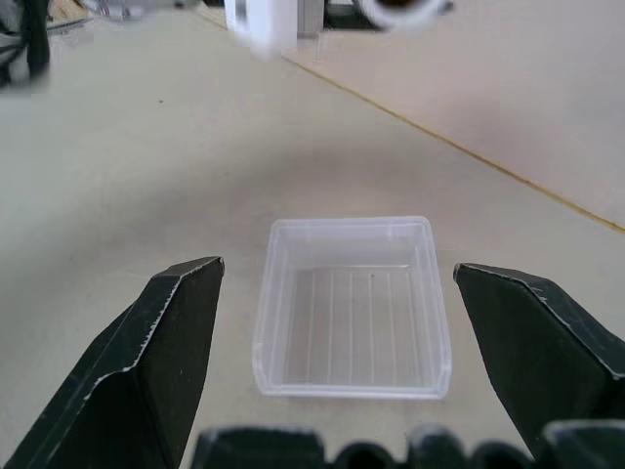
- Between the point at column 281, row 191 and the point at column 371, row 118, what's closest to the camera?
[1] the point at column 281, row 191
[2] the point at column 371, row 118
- [1]
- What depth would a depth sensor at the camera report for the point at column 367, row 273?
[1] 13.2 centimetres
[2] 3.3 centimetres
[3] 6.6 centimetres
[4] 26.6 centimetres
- [4]
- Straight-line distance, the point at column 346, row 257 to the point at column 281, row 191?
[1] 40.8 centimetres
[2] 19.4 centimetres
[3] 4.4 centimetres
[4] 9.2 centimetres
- [4]
